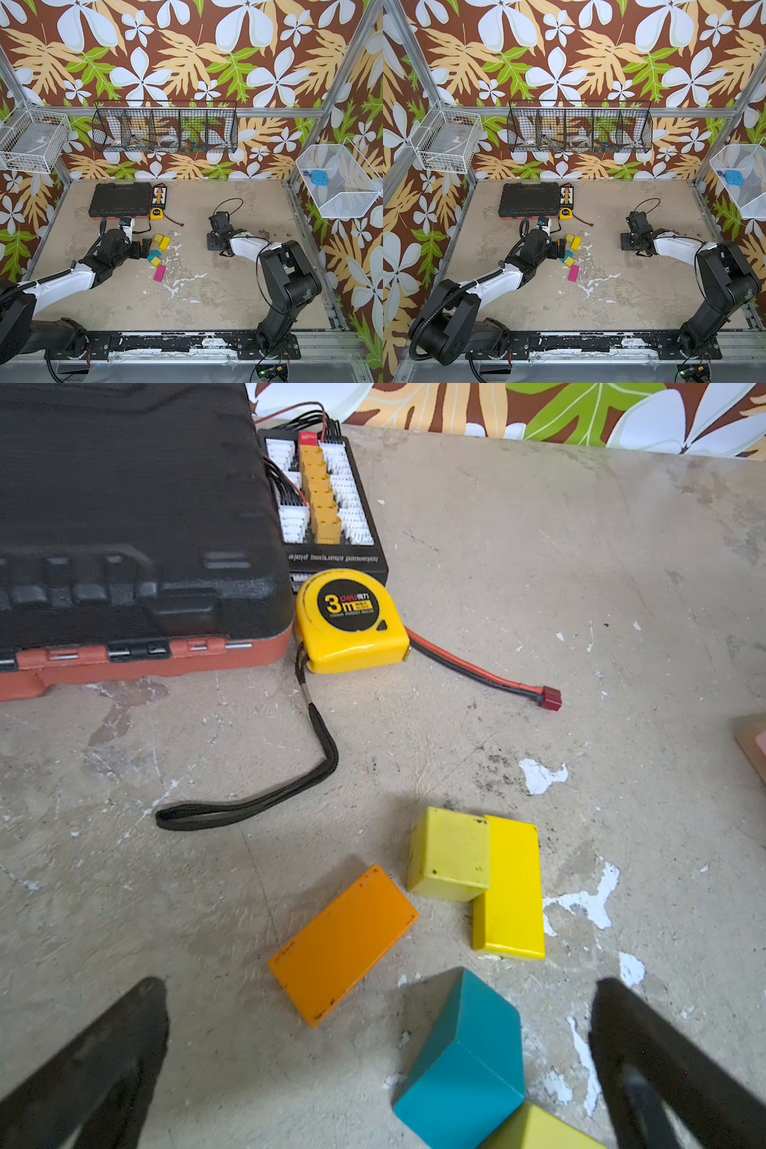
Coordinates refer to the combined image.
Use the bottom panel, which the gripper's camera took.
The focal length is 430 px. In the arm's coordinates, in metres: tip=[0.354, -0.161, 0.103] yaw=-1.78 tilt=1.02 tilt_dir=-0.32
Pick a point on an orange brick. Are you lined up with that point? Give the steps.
Orange brick: at (342, 942)
Going straight down, the gripper lands at: (331, 1023)
Gap right in the image ≈ 0.001 m
Gap up in the image ≈ 0.025 m
Image right, in the arm's axes = (cos(yaw), sin(yaw)) = (cos(-1.78), sin(-1.78)) = (-0.208, -0.978)
Image up, in the arm's axes = (-sin(yaw), cos(yaw)) = (0.978, -0.208)
Move = gap right × image right + gap up × image up = 0.001 × (-0.208, -0.978) + 0.025 × (0.978, -0.208) = (0.024, -0.006) m
Goal = tip + move = (0.354, -0.161) + (0.024, -0.006) = (0.378, -0.167) m
Distance to move = √(0.024² + (-0.006)²) = 0.025 m
Lined up (within 0.02 m)? 0.025 ≥ 0.02, so no
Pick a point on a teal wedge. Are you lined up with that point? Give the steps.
Teal wedge: at (461, 1054)
Going straight down, the gripper lands at: (331, 1023)
Gap right in the image ≈ 0.043 m
Gap up in the image ≈ -0.010 m
Image right, in the arm's axes = (cos(yaw), sin(yaw)) = (cos(-1.78), sin(-1.78)) = (-0.208, -0.978)
Image up, in the arm's axes = (-sin(yaw), cos(yaw)) = (0.978, -0.208)
Move = gap right × image right + gap up × image up = 0.043 × (-0.208, -0.978) + (-0.010) × (0.978, -0.208) = (-0.019, -0.040) m
Goal = tip + move = (0.354, -0.161) + (-0.019, -0.040) = (0.335, -0.201) m
Distance to move = √((-0.019)² + (-0.040)²) = 0.044 m
Lined up (within 0.02 m)? 0.044 ≥ 0.02, so no
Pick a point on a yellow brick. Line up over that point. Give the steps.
Yellow brick: at (509, 887)
Going straight down, the gripper lands at: (331, 1023)
Gap right in the image ≈ 0.077 m
Gap up in the image ≈ 0.049 m
Image right, in the arm's axes = (cos(yaw), sin(yaw)) = (cos(-1.78), sin(-1.78)) = (-0.208, -0.978)
Image up, in the arm's axes = (-sin(yaw), cos(yaw)) = (0.978, -0.208)
Move = gap right × image right + gap up × image up = 0.077 × (-0.208, -0.978) + 0.049 × (0.978, -0.208) = (0.032, -0.085) m
Goal = tip + move = (0.354, -0.161) + (0.032, -0.085) = (0.386, -0.246) m
Distance to move = √(0.032² + (-0.085)²) = 0.091 m
Lined up before moving (within 0.02 m)? 0.091 ≥ 0.02, so no
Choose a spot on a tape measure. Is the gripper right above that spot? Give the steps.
Tape measure: at (350, 623)
Going straight down, the gripper lands at: (331, 1023)
Gap right in the image ≈ -0.002 m
Gap up in the image ≈ 0.175 m
Image right, in the arm's axes = (cos(yaw), sin(yaw)) = (cos(-1.78), sin(-1.78)) = (-0.208, -0.978)
Image up, in the arm's axes = (-sin(yaw), cos(yaw)) = (0.978, -0.208)
Move = gap right × image right + gap up × image up = -0.002 × (-0.208, -0.978) + 0.175 × (0.978, -0.208) = (0.172, -0.034) m
Goal = tip + move = (0.354, -0.161) + (0.172, -0.034) = (0.526, -0.195) m
Distance to move = √(0.172² + (-0.034)²) = 0.175 m
Lined up (within 0.02 m)? 0.175 ≥ 0.02, so no
